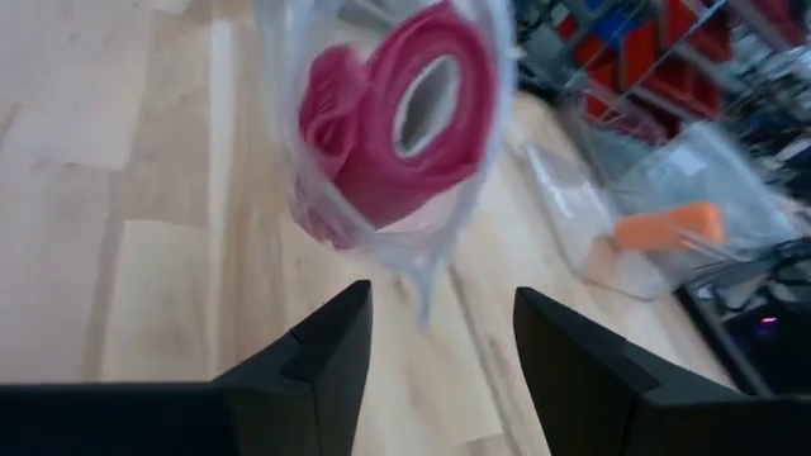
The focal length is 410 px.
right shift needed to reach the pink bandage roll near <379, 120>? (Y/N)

N

